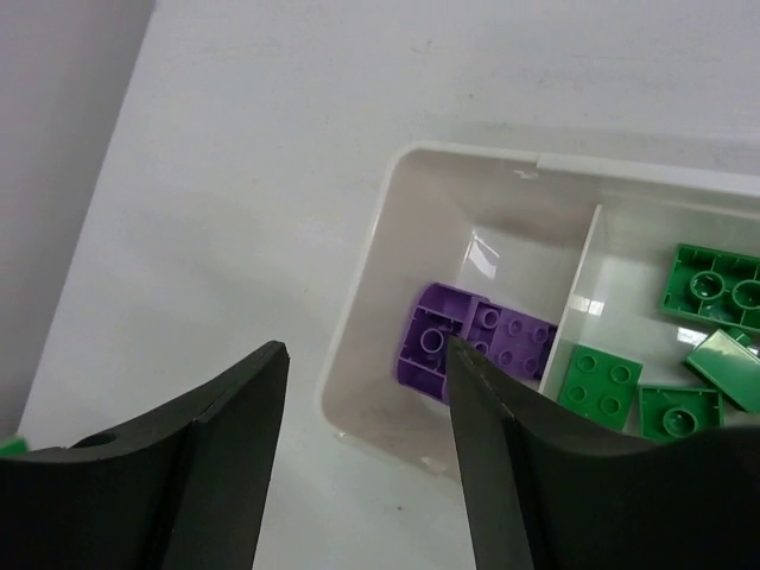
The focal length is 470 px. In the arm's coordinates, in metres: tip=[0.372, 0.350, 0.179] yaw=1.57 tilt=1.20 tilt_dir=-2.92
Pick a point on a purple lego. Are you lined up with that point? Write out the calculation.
Purple lego: pixel (515, 339)
Going straight down, the gripper lands at: (497, 378)
Error right in the image ≈ 0.022 m
Error up in the image ≈ 0.016 m
Image right, in the arm's axes = (cos(yaw), sin(yaw)) = (cos(1.57), sin(1.57)) = (0.001, 1.000)
Image up, in the arm's axes = (-sin(yaw), cos(yaw)) = (-1.000, 0.001)
Move = error right · image right + error up · image up = 0.022 · (0.001, 1.000) + 0.016 · (-1.000, 0.001) = (-0.016, 0.022) m
New position = tip + move = (0.372, 0.350) + (-0.016, 0.022) = (0.356, 0.372) m
Length of the move = √((-0.016)² + 0.022²) = 0.027 m
Lined up (within 0.02 m)? 0.027 ≥ 0.02, so no
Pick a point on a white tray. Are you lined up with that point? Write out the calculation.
White tray: pixel (563, 238)
Going straight down, the gripper lands at: (497, 378)
Error right in the image ≈ 0.046 m
Error up in the image ≈ 0.074 m
Image right, in the arm's axes = (cos(yaw), sin(yaw)) = (cos(1.57), sin(1.57)) = (0.001, 1.000)
Image up, in the arm's axes = (-sin(yaw), cos(yaw)) = (-1.000, 0.001)
Move = error right · image right + error up · image up = 0.046 · (0.001, 1.000) + 0.074 · (-1.000, 0.001) = (-0.074, 0.046) m
New position = tip + move = (0.372, 0.350) + (-0.074, 0.046) = (0.298, 0.396) m
Length of the move = √((-0.074)² + 0.046²) = 0.087 m
Lined up (within 0.02 m)? 0.087 ≥ 0.02, so no
